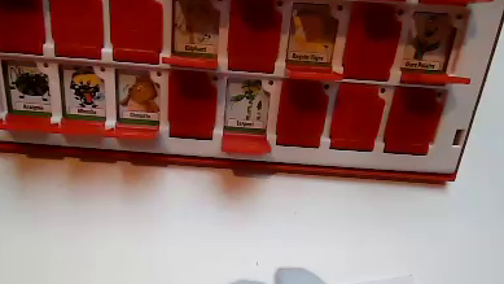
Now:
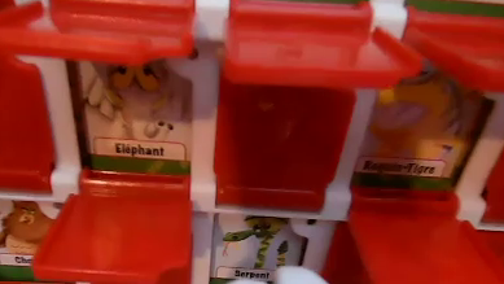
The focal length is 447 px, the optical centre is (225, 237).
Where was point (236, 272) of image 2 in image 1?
[237, 123]
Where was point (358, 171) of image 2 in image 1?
[289, 58]
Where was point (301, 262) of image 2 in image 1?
[267, 114]
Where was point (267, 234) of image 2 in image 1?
[251, 96]
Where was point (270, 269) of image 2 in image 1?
[253, 120]
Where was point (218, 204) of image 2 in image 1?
[228, 69]
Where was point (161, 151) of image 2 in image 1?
[205, 49]
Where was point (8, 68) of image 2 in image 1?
[150, 3]
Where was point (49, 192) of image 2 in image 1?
[157, 62]
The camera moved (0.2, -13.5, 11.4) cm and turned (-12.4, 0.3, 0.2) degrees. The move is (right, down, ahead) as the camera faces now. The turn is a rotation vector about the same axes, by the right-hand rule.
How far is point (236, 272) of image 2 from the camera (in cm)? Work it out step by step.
In image 1: (237, 123)
Lens distortion: small
Corrected for the turn = (237, 123) rotated by (12.4, -0.3, -0.2) degrees = (235, 12)
Parallax in y = 12 - 272 = -260 px
Pixels from centre = 12 - 237 = -225 px
Depth = (focal length * move down - pixels from centre * move ahead) / parallax = (447 * (-13.5) - (-225) * 11.4) / (-260) = (-6034.5 - (-2565)) / (-260) = -3469.5 / (-260) = 13.3 cm
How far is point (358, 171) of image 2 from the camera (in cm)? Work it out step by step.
In image 1: (289, 58)
Lens distortion: small
Corrected for the turn = (289, 58) rotated by (12.4, -0.3, -0.2) degrees = (293, -67)
Parallax in y = -67 - 171 = -238 px
Pixels from centre = -67 - 237 = -304 px
Depth = (focal length * move down - pixels from centre * move ahead) / parallax = (447 * (-13.5) - (-304) * 11.4) / (-238) = (-6034.5 - (-3465.6)) / (-238) = -2568.9 / (-238) = 10.8 cm
